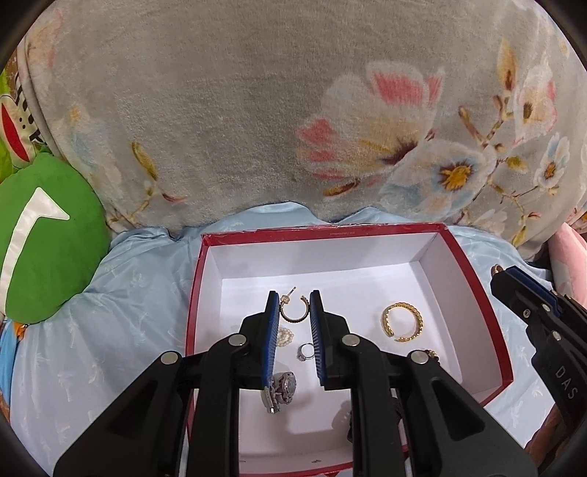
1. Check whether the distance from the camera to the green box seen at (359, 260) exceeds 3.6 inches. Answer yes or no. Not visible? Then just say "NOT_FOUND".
NOT_FOUND
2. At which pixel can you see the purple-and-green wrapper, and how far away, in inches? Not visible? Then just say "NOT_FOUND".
NOT_FOUND
3. Find the depth of the point at (364, 367). (in inches) Reply in plain English.
Looks like 2.4 inches.
4. Point to a red box, then give the depth in inches. Not visible? Then just say "NOT_FOUND".
(473, 293), 8.5 inches
5. Which is closer to the camera if you compare the point at (155, 83) and the point at (435, 253)? Reply in plain English.
The point at (155, 83) is the nearer one.
